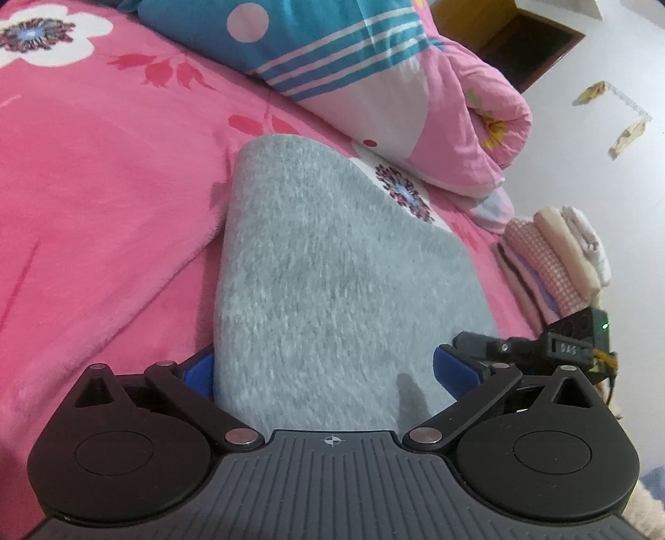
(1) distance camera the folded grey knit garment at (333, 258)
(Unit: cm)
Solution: 17.2 cm
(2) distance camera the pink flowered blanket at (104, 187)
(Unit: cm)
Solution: 14.9 cm
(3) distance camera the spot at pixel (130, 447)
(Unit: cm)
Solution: 4.8 cm
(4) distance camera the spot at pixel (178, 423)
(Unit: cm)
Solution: 6.1 cm
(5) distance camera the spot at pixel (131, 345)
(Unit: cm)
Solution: 11.6 cm
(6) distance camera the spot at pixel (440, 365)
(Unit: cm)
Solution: 13.0 cm
